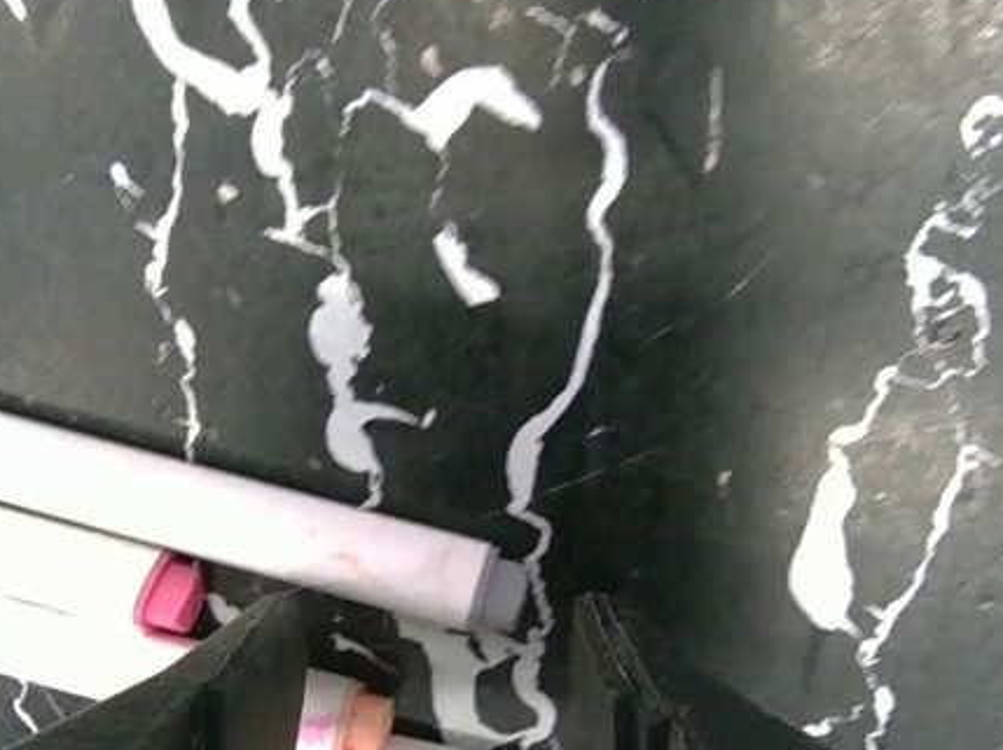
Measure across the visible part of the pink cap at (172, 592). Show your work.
Actual span ≈ 1.1 cm
Edges: (160, 631), (184, 558)
Span in pixels = √((184 - 160)² + (631 - 558)²) = 77 px
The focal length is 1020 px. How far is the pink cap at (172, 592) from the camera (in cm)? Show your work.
Depth = focal length × actual span / span in pixels = 1020 × 1.1 / 77 = 14.6 cm
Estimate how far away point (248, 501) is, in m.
0.147
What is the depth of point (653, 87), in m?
0.122
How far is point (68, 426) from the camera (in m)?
0.153
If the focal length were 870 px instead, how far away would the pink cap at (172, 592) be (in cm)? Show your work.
Depth = focal length × actual span / span in pixels = 870 × 1.1 / 77 = 12.4 cm
